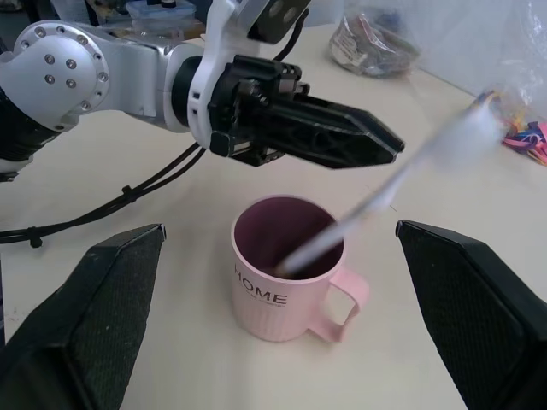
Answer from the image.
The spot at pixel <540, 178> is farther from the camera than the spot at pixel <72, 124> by 26 cm.
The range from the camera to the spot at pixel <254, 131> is 19 cm.
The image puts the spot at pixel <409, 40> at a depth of 65 cm.
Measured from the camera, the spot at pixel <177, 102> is 22 cm away.
